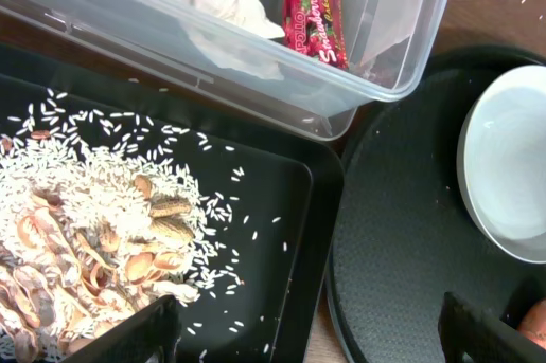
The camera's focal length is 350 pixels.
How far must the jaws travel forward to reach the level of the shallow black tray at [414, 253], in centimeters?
17.4

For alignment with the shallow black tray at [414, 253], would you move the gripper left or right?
right

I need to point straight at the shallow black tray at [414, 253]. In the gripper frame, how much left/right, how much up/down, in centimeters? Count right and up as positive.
[8.6, -10.7]

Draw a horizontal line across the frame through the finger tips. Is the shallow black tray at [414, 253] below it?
no

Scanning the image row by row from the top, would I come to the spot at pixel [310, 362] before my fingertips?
no

